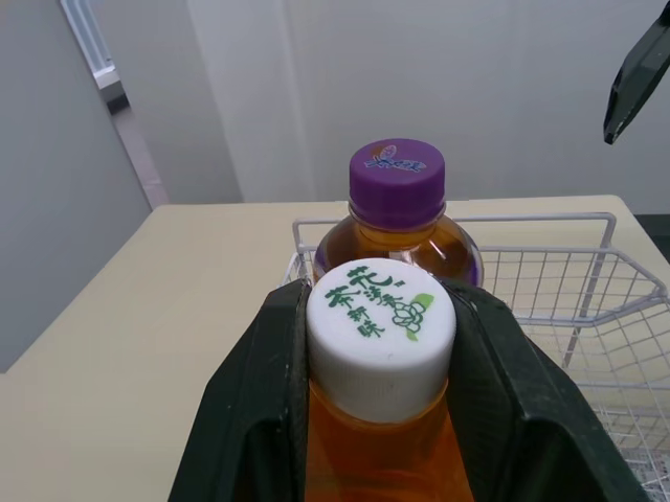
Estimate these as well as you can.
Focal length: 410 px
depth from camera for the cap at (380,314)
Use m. Along the camera's viewing axis, the cap at (380,314) is 0.081 metres out.
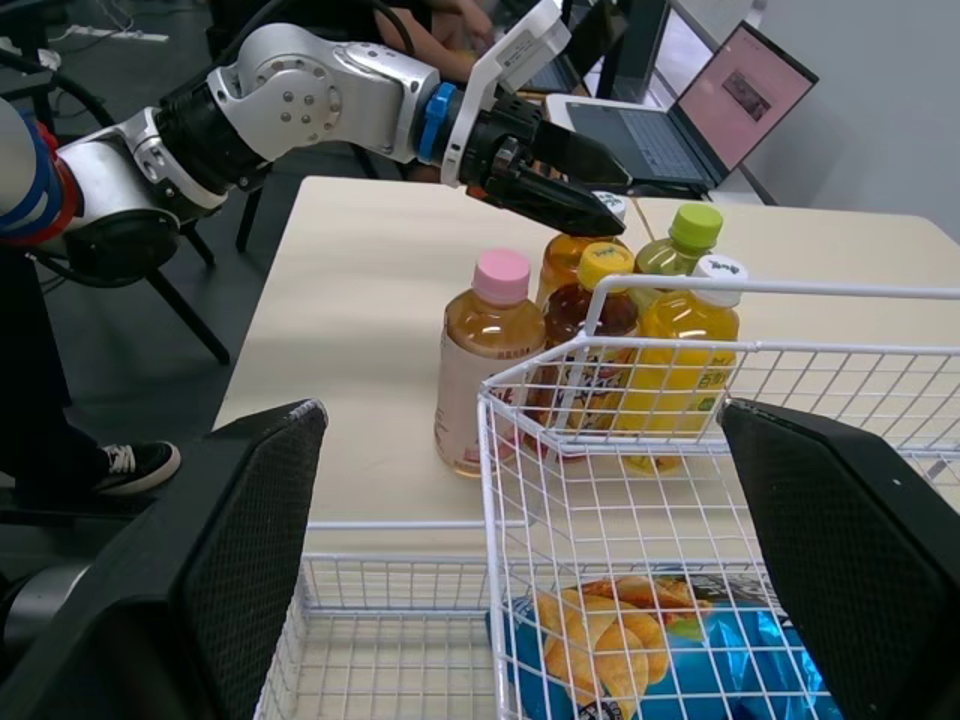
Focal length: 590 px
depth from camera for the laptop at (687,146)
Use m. Along the camera's viewing axis, the laptop at (687,146) is 1.190 metres out.
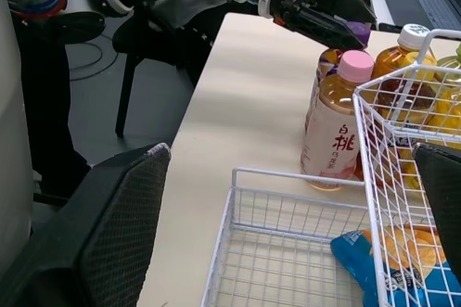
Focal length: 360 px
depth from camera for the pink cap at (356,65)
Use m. Along the camera's viewing axis, the pink cap at (356,65) is 0.333 metres out.
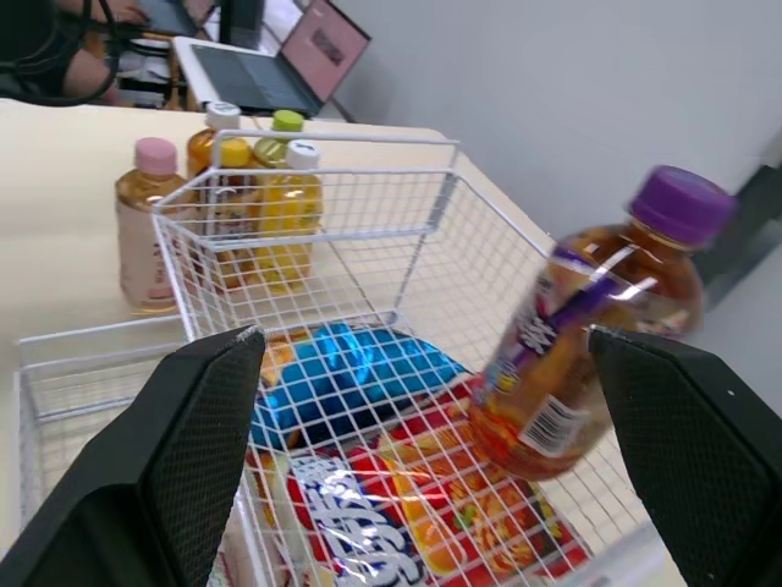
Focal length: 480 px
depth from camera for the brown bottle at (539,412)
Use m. Along the camera's viewing axis, the brown bottle at (539,412) is 0.234 metres out.
